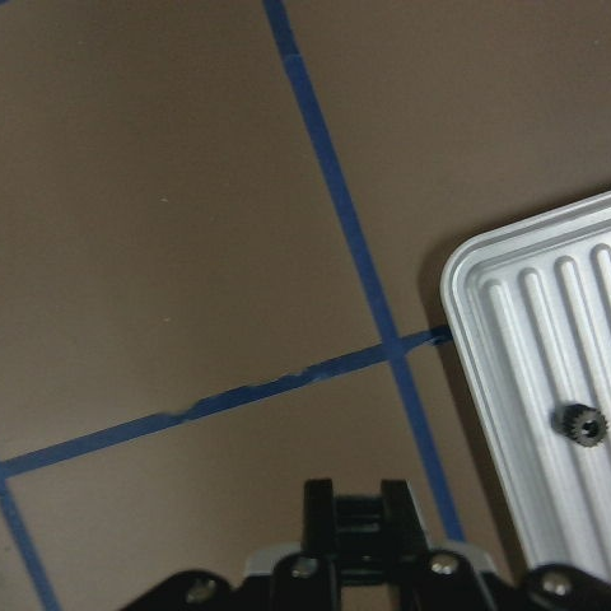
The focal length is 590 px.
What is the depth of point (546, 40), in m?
0.30
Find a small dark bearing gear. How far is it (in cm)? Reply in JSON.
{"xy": [583, 423], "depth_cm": 31.5}
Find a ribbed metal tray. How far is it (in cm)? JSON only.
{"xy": [583, 302], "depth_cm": 32.0}
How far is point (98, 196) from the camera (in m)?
0.32
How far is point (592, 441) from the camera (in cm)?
31.5
